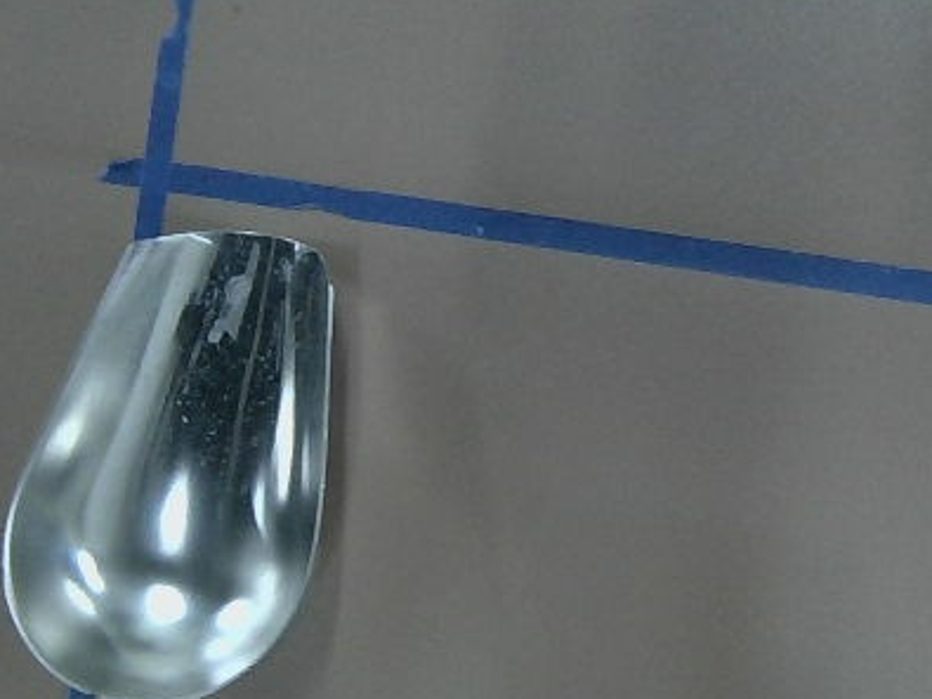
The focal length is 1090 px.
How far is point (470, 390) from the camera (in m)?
0.35
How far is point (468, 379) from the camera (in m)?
0.35
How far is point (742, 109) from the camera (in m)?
0.34
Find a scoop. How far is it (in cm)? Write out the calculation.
Pixel: (163, 513)
Endpoints: (5, 582), (278, 637)
Apparent size = sqrt((278 - 5)**2 + (637 - 582)**2) = 278 px
Physical size ~ 8.4 cm
Distance = focal length * physical size / apparent size = 1090 * 8.4 / 278 = 32.9 cm
